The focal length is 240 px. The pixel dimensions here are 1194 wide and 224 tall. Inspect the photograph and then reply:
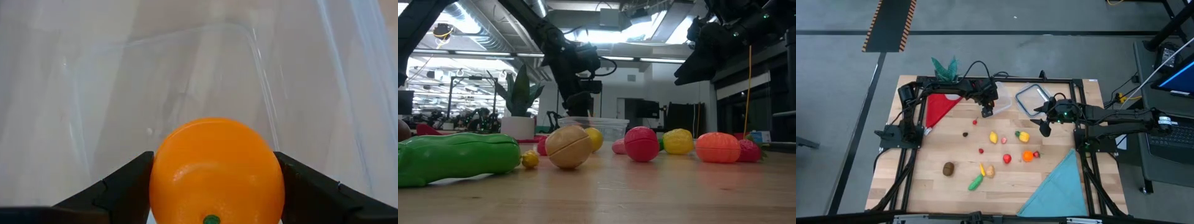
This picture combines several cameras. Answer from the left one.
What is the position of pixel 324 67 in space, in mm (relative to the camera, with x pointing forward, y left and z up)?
(151, -78, 28)

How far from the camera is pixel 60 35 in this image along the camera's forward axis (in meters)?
0.160

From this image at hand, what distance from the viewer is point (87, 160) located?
148 mm

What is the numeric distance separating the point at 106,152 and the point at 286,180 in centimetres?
11.1

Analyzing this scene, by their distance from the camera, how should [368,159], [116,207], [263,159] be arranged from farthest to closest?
[368,159] → [263,159] → [116,207]

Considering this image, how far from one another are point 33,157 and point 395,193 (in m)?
0.225

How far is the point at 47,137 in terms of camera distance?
151 mm

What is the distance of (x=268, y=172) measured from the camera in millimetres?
81

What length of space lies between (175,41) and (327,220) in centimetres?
12.9

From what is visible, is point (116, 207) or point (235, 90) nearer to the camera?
point (116, 207)

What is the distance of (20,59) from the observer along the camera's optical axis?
0.158m

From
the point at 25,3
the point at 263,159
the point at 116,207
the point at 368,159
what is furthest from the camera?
the point at 25,3

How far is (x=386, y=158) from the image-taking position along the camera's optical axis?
142 mm

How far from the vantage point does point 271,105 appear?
0.149 meters

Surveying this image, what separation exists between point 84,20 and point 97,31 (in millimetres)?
12

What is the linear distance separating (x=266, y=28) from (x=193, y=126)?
3.87 inches

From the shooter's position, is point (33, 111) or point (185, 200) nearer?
point (185, 200)

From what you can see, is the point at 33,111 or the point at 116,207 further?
the point at 33,111

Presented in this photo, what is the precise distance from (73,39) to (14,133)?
0.074 m

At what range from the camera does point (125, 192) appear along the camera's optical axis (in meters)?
0.067

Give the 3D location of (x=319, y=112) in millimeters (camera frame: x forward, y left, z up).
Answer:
(147, -74, -1)

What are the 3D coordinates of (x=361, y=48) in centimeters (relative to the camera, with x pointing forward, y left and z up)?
(15.1, -10.1, 3.9)

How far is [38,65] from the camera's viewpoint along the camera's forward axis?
15.7cm
